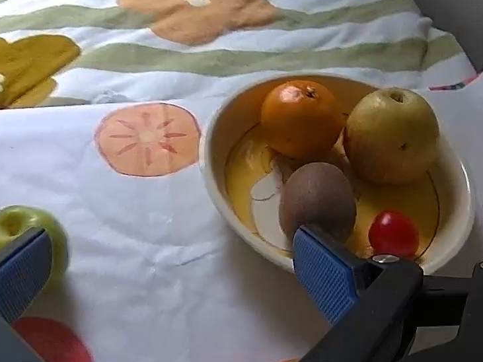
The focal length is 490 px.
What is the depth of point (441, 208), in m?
0.317
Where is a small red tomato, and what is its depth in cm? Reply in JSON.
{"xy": [391, 233], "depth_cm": 28.2}
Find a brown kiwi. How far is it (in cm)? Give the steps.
Position in the image: (318, 195)
Edges: (280, 200), (355, 203)
Size in pixels = √((355 - 280)² + (203 - 200)²) = 75 px
Real size ≈ 4.7 cm
Distance from the camera = focal length · real size / size in pixels = 490 · 4.7 / 75 = 30.7 cm
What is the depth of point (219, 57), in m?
0.789
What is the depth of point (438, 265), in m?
0.256
